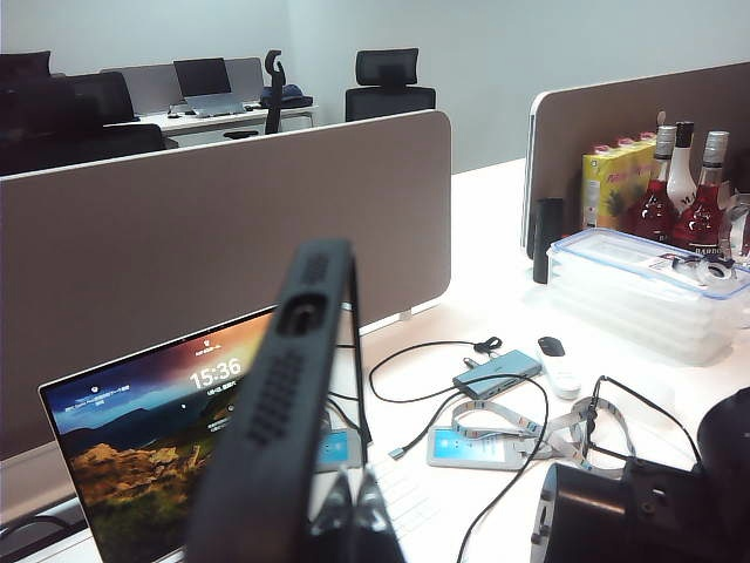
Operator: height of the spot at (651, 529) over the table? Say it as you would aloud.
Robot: Two hundred forty-five millimetres
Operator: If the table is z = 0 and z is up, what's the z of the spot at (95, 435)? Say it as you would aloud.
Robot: One hundred thirty-four millimetres
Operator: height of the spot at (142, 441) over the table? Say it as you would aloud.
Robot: One hundred twelve millimetres
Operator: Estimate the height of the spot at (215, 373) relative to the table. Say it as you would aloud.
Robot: One hundred forty-four millimetres
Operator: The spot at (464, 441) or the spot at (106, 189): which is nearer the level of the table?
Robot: The spot at (464, 441)
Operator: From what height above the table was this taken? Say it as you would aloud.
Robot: Four hundred forty-seven millimetres
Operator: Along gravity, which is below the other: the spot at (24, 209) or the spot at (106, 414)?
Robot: The spot at (106, 414)
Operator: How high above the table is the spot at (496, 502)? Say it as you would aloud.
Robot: Zero millimetres
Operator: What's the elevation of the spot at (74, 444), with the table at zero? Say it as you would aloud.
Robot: One hundred thirty-four millimetres
